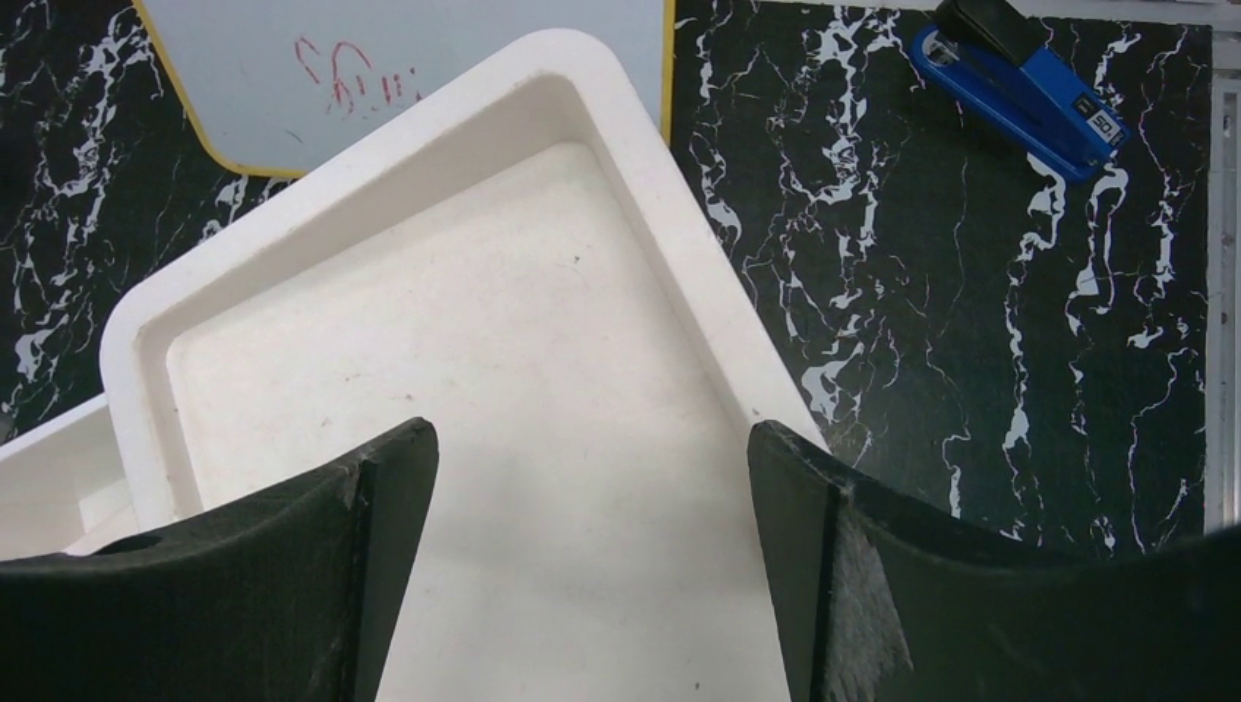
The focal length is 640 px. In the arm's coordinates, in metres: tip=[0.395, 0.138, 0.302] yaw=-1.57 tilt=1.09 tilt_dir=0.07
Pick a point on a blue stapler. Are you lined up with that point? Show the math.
Blue stapler: pixel (979, 51)
Where the gripper would land if it went straight down: (613, 445)
Error right in the picture ~ 0.216 m
Error up in the picture ~ 0.267 m
Picture right, in the arm's axes = (cos(yaw), sin(yaw)) = (cos(-1.57), sin(-1.57)) = (0.001, -1.000)
Picture up, in the arm's axes = (-sin(yaw), cos(yaw)) = (1.000, 0.001)
Move = error right * picture right + error up * picture up = 0.216 * (0.001, -1.000) + 0.267 * (1.000, 0.001) = (0.267, -0.216) m
Target = tip + move = (0.395, 0.138) + (0.267, -0.216) = (0.662, -0.078) m
Length of the move = sqrt(0.267**2 + (-0.216)**2) = 0.343 m
Lined up (within 0.02 m)? 0.343 >= 0.02, so no
